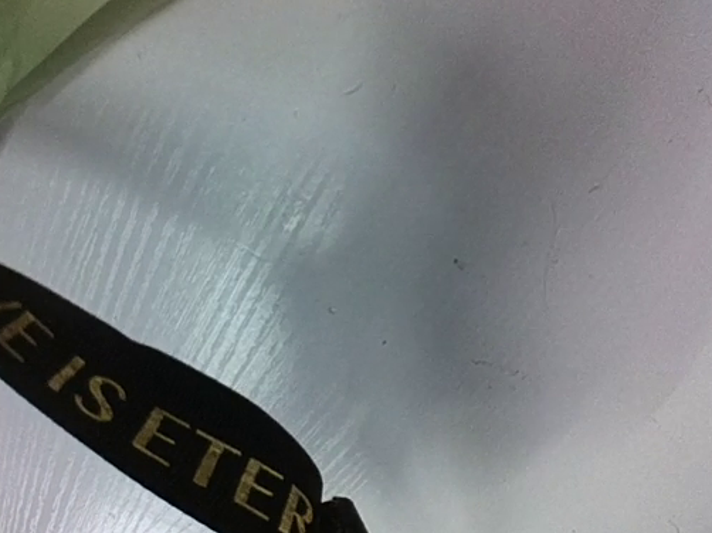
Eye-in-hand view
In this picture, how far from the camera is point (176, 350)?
Roughly 11.6 cm

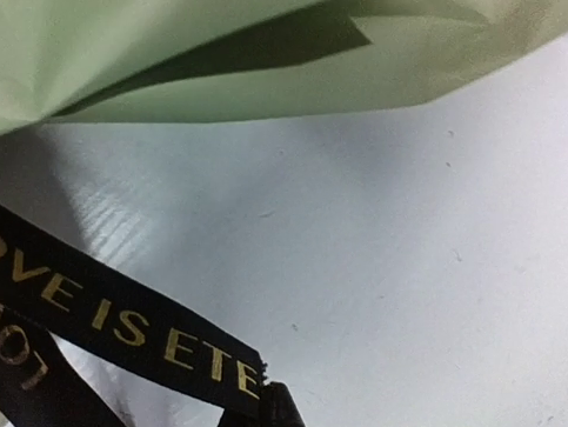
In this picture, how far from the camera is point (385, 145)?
Roughly 15.0 cm

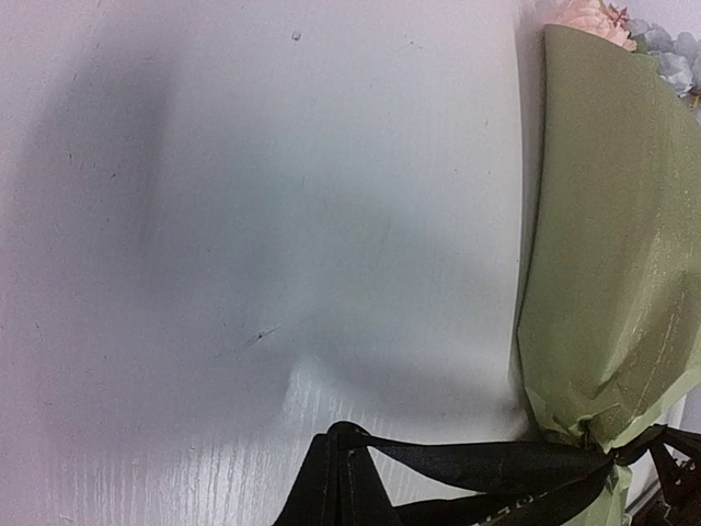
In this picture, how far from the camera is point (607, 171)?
Roughly 14.8 cm

